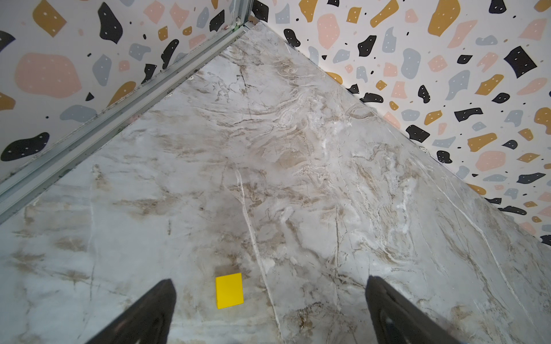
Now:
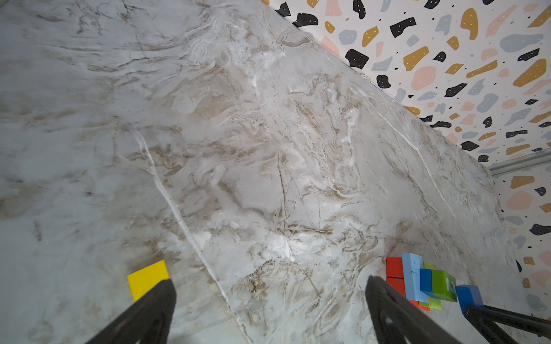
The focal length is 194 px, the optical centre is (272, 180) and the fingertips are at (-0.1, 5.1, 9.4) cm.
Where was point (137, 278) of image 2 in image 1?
[221, 282]
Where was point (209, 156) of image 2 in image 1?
[282, 198]
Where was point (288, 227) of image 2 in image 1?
[339, 276]
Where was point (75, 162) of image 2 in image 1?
[198, 185]
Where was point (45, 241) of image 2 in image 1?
[171, 235]
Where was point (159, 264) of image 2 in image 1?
[236, 276]
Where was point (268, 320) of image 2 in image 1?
out of view
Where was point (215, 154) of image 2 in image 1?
[287, 197]
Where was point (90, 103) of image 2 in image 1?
[214, 147]
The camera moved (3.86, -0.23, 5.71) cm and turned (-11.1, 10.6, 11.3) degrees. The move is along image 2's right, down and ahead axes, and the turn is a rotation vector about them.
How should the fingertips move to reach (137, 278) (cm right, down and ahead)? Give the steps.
In image 1: (221, 282)
Lens distortion: small
With the camera's turn undone = (221, 282) rotated by (11.1, -10.6, -11.3) degrees = (204, 253)
Parallax in x = 204 - 137 = 67 px
Pixels from centre = 204 - 272 = -68 px
Depth = (focal length × move right - pixels from centre × move ahead) / parallax = (194 × 3.86 - (-68) × 5.71) / 67 = (748.84 - (-388.28)) / 67 = 1137.12 / 67 = 17.0 cm
Right of the camera ≈ -11.8 cm
Down from the camera ≈ 8.0 cm
Offset = (right, down, depth) - fingertips = (-11.8, 8.0, 17.0) - (-0.1, 5.1, 9.4) = (-11.7, 2.9, 7.6) cm
Would closing now pinch that exact spot? no
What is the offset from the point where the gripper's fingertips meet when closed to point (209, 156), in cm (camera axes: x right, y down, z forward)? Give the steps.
In image 1: (282, 198)
Lens distortion: small
With the camera's turn undone = (282, 198) rotated by (11.1, -10.6, -11.3) degrees = (246, 162)
Parallax in x = 246 - 209 = 37 px
Pixels from centre = 246 - 272 = -26 px
Depth = (focal length × move right - pixels from centre × move ahead) / parallax = (194 × 3.86 - (-26) × 5.71) / 37 = (748.84 - (-148.46)) / 37 = 897.3 / 37 = 24.3 cm
Right of the camera ≈ -7.8 cm
Down from the camera ≈ -2.8 cm
Offset = (right, down, depth) - fingertips = (-7.8, -2.8, 24.3) - (-0.1, 5.1, 9.4) = (-7.7, -7.9, 14.9) cm
Would closing now pinch that exact spot? no
